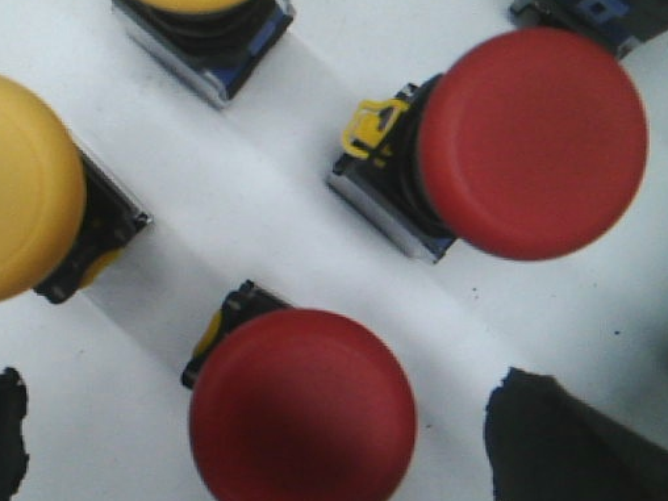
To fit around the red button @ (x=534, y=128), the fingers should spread four centimetres.
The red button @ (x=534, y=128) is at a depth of ten centimetres.
